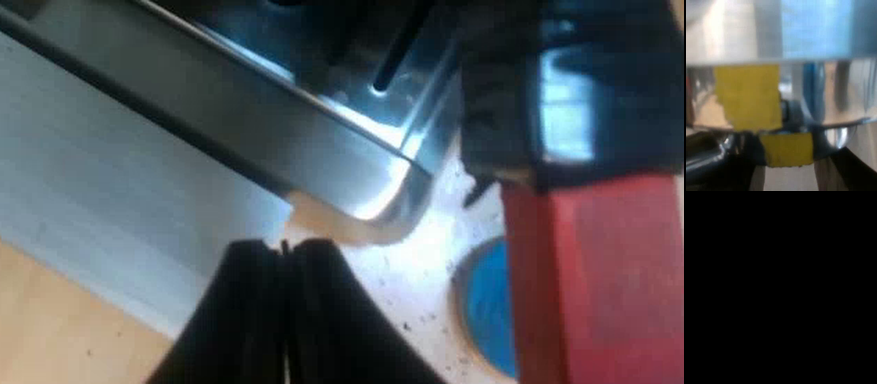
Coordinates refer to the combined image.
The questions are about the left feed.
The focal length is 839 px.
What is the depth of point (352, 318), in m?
0.092
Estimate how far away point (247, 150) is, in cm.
24.6
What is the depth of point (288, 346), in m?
0.110
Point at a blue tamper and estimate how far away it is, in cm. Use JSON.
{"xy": [486, 304], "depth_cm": 28.2}
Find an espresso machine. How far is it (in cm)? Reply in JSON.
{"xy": [73, 130], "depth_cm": 24.2}
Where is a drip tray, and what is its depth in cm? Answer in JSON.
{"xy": [351, 7], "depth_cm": 25.0}
